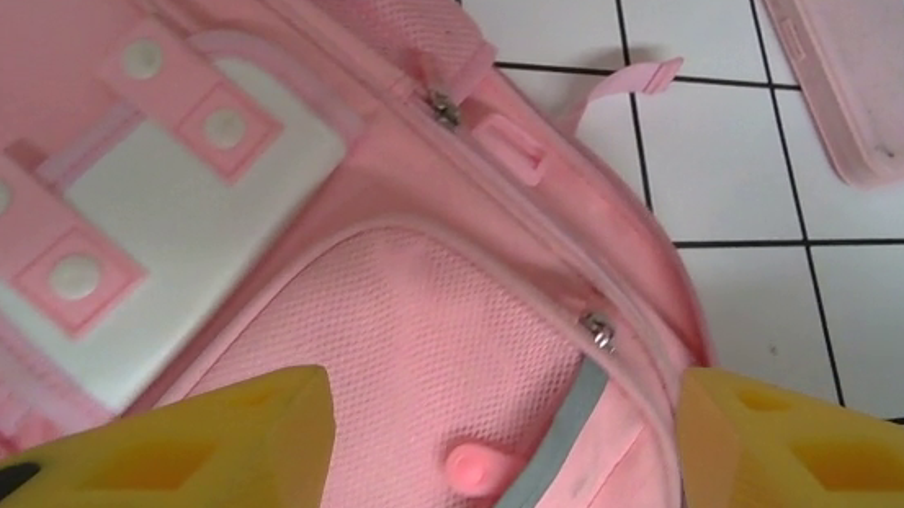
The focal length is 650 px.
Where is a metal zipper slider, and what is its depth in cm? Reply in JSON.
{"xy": [592, 322], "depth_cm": 21.0}
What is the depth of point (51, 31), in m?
0.210
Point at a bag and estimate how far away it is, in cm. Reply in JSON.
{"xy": [262, 159], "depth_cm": 21.2}
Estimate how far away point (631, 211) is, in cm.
28.4
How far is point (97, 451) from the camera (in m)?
0.068
